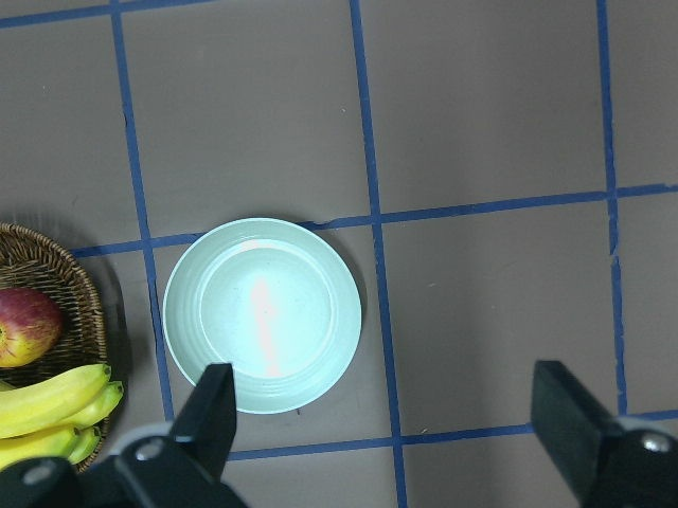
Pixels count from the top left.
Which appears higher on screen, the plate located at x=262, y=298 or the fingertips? the plate located at x=262, y=298
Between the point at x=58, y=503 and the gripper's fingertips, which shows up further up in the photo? the gripper's fingertips
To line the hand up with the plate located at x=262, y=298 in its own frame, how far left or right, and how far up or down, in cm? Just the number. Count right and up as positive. (-11, -8)
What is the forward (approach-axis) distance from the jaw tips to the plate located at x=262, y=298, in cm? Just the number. 34
